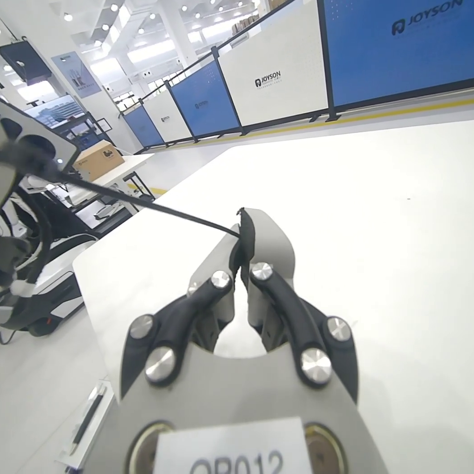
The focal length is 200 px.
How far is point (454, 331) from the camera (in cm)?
14.9
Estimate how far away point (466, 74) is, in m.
1.54
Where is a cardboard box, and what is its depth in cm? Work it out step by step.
Position in the image: (97, 160)
Edge pixels: (79, 171), (116, 149)
Size in the image = sqrt((116 - 79)^2 + (171 - 149)^2) = 43 px
True size ≈ 28.6 cm
Distance = focal length * true size / size in the image = 200 * 28.6 / 43 = 133.0 cm
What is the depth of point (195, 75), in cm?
285.3
